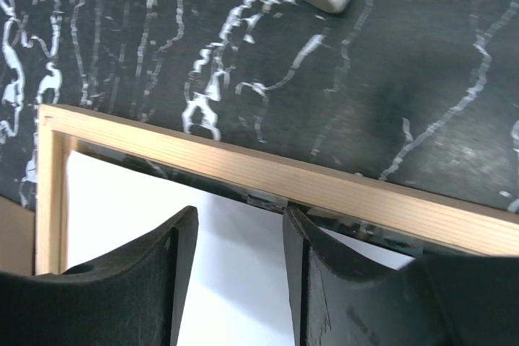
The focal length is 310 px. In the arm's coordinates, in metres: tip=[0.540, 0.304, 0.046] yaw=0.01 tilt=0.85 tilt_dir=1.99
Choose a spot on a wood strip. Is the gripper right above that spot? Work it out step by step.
Wood strip: at (476, 228)
Spot straight below the gripper: (255, 205)
Error right in the picture ≈ 0.098 m
Error up in the picture ≈ -0.001 m
Picture right, in the arm's axes = (cos(yaw), sin(yaw)) = (cos(0.01), sin(0.01)) = (1.000, 0.010)
Picture up, in the arm's axes = (-sin(yaw), cos(yaw)) = (-0.010, 1.000)
Move = error right × picture right + error up × picture up = 0.098 × (1.000, 0.010) + (-0.001) × (-0.010, 1.000) = (0.098, 0.000) m
Target = tip + move = (0.540, 0.304) + (0.098, 0.000) = (0.638, 0.304) m
Length of the move = √(0.098² + 0.000²) = 0.098 m
Lined up (within 0.02 m)? 0.098 ≥ 0.02, so no
